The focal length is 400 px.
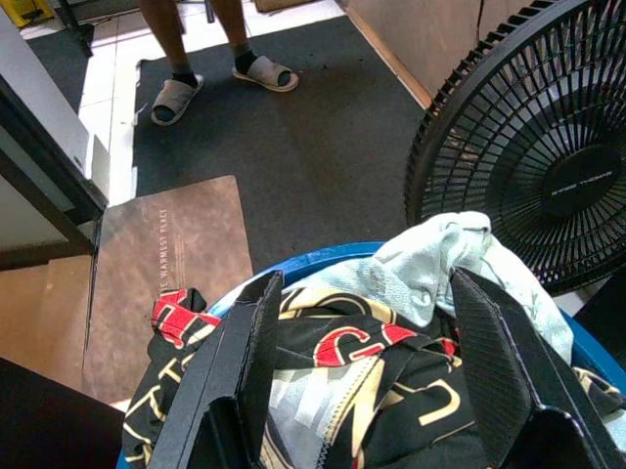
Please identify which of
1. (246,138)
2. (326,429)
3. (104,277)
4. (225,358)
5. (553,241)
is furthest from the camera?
(246,138)

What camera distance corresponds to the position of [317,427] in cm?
20.1

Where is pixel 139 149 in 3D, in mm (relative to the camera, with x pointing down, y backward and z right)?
(-256, -1182, -519)

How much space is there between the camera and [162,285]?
902 millimetres

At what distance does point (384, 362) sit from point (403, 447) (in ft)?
0.137

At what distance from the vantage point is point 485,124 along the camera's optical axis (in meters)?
0.334

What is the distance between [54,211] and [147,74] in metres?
0.763

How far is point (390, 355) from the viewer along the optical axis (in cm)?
22.6

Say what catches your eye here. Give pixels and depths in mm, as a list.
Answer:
- black patterned garment (372, 390): 208 mm
- pale blue cloth (439, 270): 277 mm

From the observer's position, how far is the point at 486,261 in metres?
0.278

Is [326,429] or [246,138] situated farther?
[246,138]

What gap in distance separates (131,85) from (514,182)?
1.395m

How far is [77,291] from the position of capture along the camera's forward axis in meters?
0.916

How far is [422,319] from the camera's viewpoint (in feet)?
0.905

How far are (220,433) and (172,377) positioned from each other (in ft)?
0.600

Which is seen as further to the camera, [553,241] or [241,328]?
[553,241]

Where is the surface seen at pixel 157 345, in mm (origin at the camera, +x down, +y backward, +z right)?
(70, -255, -100)

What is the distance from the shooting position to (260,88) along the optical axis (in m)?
1.312
